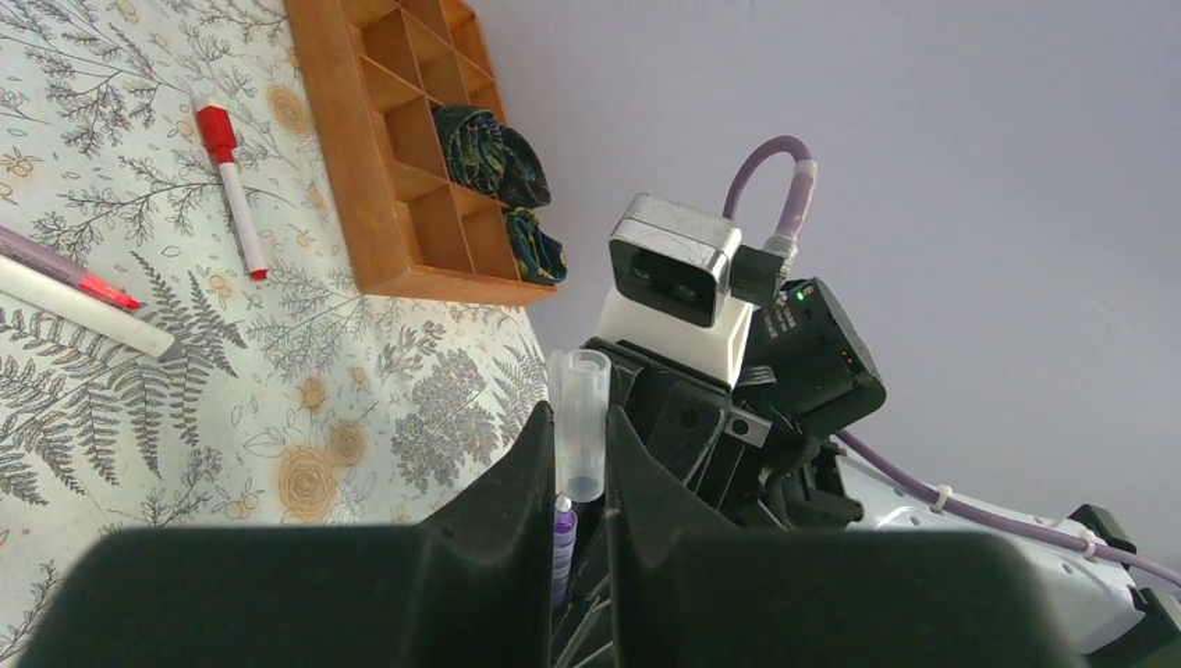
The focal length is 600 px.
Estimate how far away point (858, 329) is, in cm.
67.0
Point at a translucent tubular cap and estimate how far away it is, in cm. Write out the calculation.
Pixel: (580, 369)
Edges: (579, 350), (579, 501)
Size in the image = 501 − 350 = 151 px
True size ≈ 3.6 cm
Depth = focal length × true size ÷ size in the image = 600 × 3.6 ÷ 151 = 14.3 cm
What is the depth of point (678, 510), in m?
0.084
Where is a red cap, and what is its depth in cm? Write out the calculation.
Pixel: (215, 125)
Edges: (208, 103), (227, 162)
Size in the image = √((227 − 208)² + (162 − 103)²) = 62 px
True size ≈ 3.5 cm
Depth = focal length × true size ÷ size in the image = 600 × 3.5 ÷ 62 = 33.9 cm
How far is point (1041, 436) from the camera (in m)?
0.647
